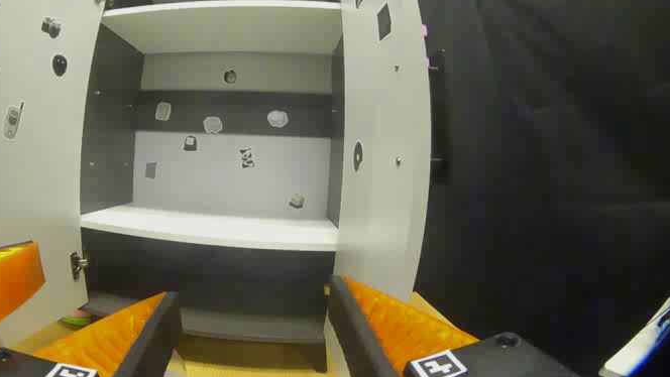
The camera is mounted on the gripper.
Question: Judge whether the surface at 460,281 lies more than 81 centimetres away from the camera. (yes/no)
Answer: yes

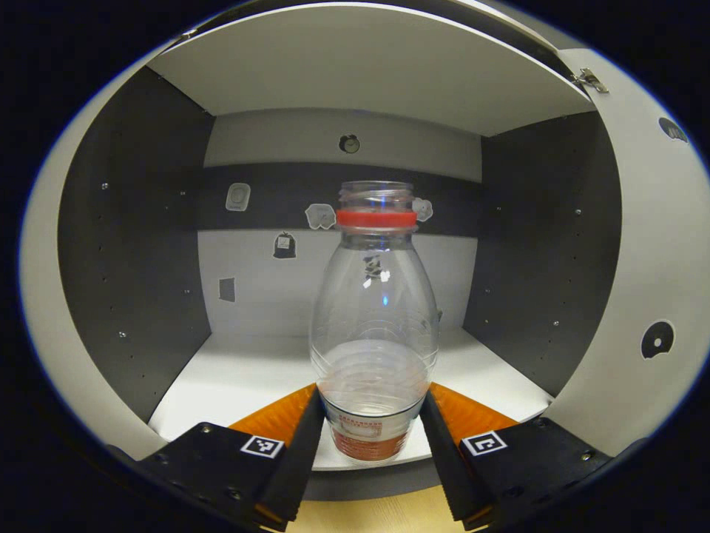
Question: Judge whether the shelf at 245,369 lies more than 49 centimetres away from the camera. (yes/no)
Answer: no

